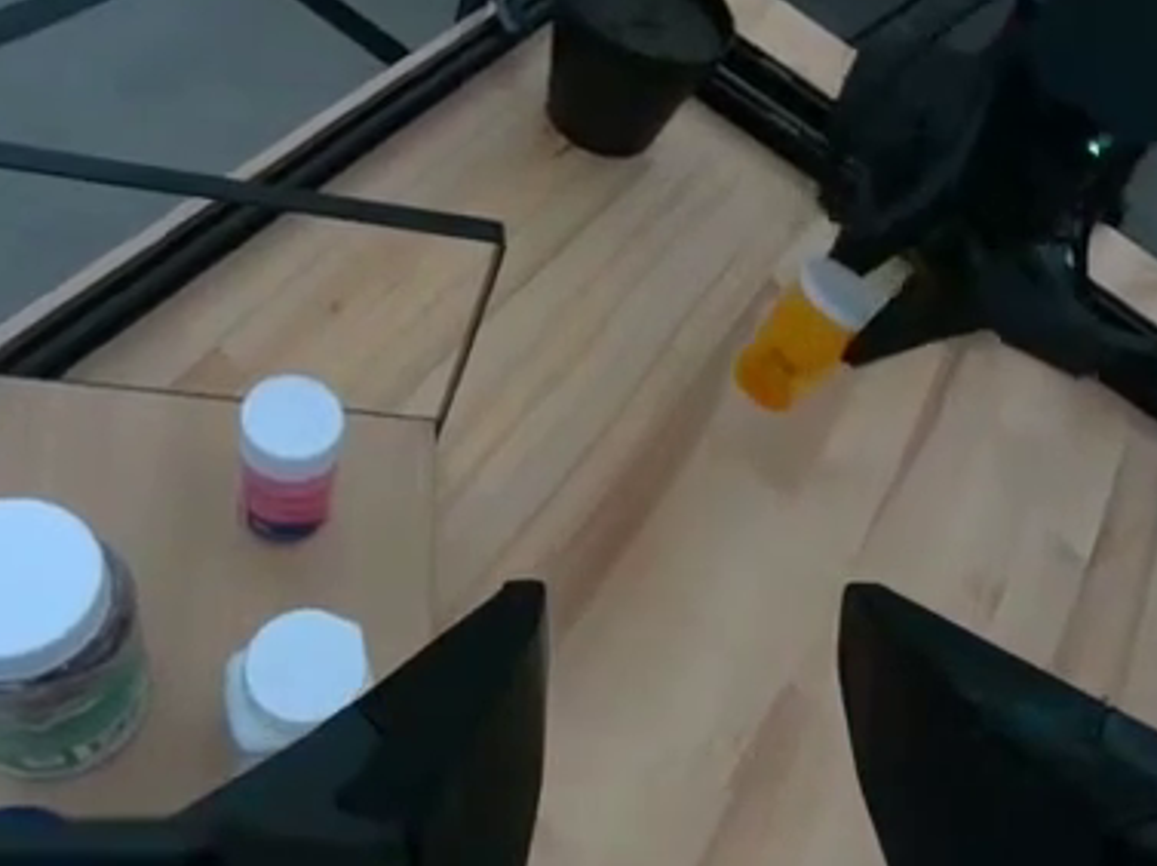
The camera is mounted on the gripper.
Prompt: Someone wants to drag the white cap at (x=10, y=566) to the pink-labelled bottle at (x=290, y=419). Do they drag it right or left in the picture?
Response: Right

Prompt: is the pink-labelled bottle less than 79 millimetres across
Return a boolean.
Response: True

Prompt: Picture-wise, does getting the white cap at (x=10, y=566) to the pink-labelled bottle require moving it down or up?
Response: Up

